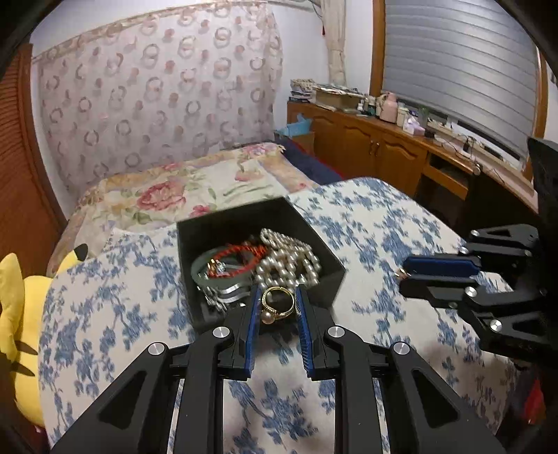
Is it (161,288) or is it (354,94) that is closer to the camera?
(161,288)

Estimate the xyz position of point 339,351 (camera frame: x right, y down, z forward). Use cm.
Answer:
(2.3, 4.2, 7.0)

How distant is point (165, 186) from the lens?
0.966m

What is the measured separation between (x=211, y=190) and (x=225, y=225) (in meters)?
0.764

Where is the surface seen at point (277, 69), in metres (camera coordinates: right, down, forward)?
(-0.014, -1.626, 1.612)

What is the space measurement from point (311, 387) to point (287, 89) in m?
2.366

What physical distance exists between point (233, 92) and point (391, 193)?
1848mm

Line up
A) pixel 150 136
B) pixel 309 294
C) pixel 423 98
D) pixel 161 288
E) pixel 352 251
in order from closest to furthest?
pixel 309 294, pixel 161 288, pixel 352 251, pixel 423 98, pixel 150 136

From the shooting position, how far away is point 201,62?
1.288 metres

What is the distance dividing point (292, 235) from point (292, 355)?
13.2cm

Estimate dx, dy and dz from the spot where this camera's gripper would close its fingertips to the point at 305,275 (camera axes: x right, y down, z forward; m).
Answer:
(0.026, 0.001, 0.072)

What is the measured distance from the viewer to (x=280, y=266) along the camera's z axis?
194 millimetres

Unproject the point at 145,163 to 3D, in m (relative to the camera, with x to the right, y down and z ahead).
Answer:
(-1.213, -0.669, 1.592)

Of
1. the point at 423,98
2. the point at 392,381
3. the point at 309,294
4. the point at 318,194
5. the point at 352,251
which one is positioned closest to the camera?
the point at 392,381

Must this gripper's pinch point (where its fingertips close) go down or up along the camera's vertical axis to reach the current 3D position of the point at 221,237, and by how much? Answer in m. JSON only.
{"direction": "up", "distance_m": 0.035}

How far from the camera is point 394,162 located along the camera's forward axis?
1193 mm

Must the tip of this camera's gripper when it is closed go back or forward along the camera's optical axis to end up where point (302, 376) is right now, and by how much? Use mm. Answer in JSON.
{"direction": "forward", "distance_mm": 23}

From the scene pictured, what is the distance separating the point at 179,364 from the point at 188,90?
6.625ft

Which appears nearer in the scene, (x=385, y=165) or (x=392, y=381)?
(x=392, y=381)

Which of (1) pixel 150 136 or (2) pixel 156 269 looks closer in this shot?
(2) pixel 156 269

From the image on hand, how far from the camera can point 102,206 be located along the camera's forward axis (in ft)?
2.577

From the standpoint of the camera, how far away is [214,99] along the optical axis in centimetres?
157.3

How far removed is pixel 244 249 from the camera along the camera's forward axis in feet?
0.782

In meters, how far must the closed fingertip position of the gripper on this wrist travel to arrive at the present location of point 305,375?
0.089

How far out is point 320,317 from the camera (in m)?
0.093

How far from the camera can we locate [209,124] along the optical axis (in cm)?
170.5

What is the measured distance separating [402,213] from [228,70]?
193.3 cm
